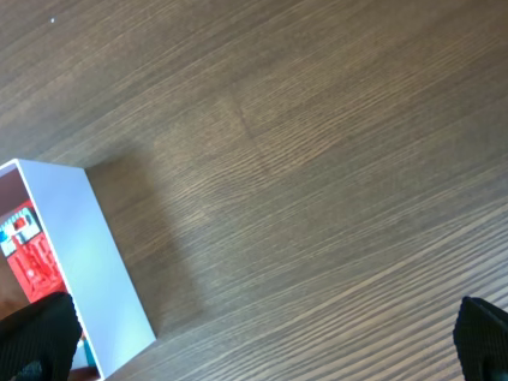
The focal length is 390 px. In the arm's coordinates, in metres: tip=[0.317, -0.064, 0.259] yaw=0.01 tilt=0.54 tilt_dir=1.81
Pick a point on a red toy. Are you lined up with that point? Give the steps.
Red toy: at (27, 250)
Spot straight below the gripper: (307, 237)
Offset right in the image ~ -0.237 m
Offset up in the image ~ -0.011 m
Image right, in the arm's axes = (cos(yaw), sin(yaw)) = (cos(0.01), sin(0.01)) = (1.000, 0.010)
Image up, in the arm's axes = (-sin(yaw), cos(yaw)) = (-0.010, 1.000)
Move = offset right * image right + offset up * image up = -0.237 * (1.000, 0.010) + (-0.011) * (-0.010, 1.000) = (-0.237, -0.013) m
Goal = tip + move = (0.317, -0.064) + (-0.237, -0.013) = (0.080, -0.077) m
Length of the move = sqrt((-0.237)**2 + (-0.013)**2) = 0.237 m
Lined up (within 0.02 m)? 0.237 >= 0.02, so no
